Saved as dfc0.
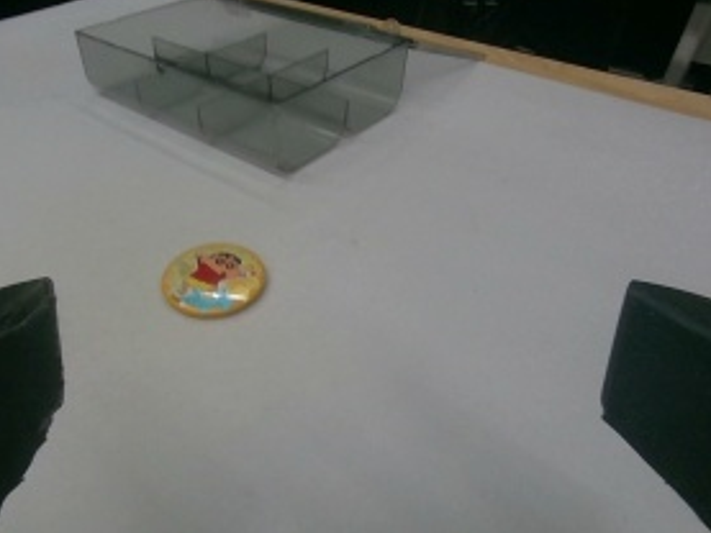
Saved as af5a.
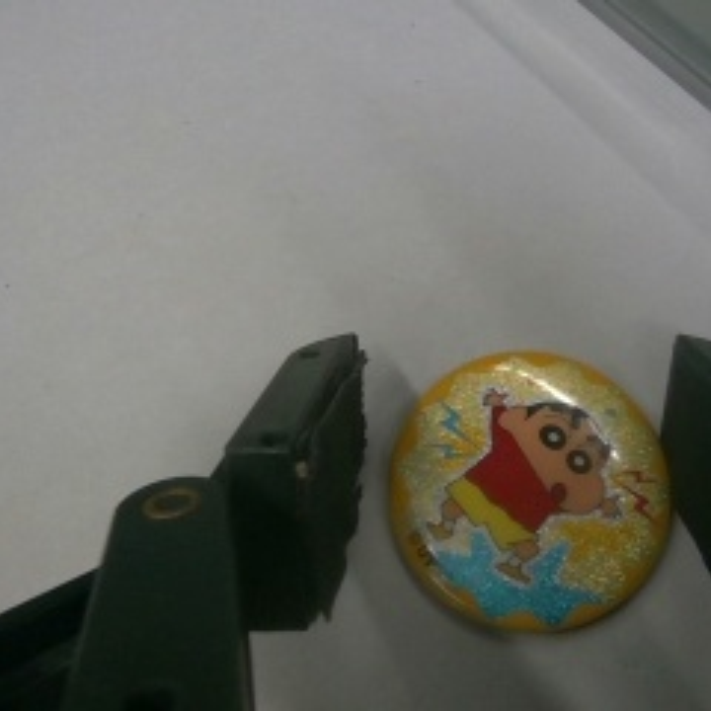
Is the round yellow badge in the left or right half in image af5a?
right
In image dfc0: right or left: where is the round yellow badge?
left
